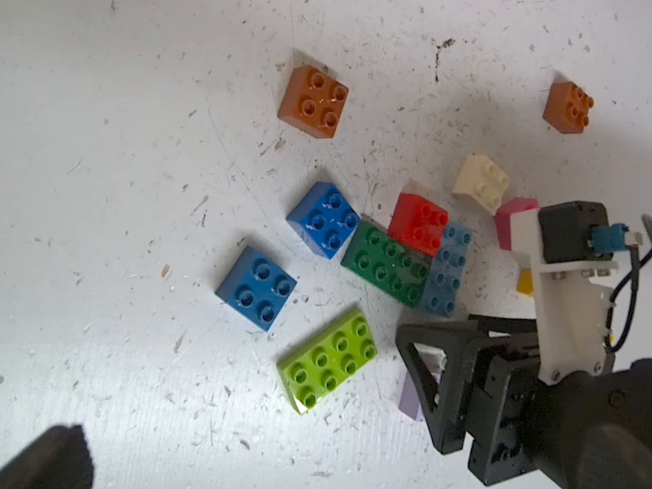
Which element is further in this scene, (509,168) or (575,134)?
(575,134)

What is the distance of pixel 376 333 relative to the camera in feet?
1.185

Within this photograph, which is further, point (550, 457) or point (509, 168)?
point (509, 168)

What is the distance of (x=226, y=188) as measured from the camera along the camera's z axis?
0.292 metres

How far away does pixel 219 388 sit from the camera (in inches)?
12.17

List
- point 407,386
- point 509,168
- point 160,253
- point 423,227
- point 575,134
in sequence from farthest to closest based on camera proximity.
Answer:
point 575,134, point 509,168, point 407,386, point 423,227, point 160,253

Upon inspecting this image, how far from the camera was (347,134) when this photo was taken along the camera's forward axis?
12.92 inches

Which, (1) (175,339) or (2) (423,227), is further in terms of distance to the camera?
(2) (423,227)

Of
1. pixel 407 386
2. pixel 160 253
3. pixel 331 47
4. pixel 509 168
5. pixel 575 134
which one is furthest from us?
pixel 575 134

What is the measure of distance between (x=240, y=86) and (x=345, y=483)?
9.88 inches

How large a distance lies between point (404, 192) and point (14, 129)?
232 mm

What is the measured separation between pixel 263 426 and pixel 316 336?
0.189 ft

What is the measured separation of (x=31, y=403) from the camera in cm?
26.1

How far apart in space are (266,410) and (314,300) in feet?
0.219

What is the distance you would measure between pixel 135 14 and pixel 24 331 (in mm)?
156

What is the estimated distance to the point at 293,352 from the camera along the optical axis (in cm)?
33.0

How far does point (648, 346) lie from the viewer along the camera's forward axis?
1.752ft

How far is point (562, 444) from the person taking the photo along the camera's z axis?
279 mm

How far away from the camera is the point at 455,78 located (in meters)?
0.367

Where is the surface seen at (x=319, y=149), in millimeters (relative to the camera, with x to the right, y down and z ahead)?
(-4, -58, 319)

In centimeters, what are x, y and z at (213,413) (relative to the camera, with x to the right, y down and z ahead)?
(-6.4, 8.7, 30.9)

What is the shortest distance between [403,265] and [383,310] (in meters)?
0.033

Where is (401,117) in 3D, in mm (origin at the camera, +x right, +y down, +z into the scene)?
(52, -84, 347)
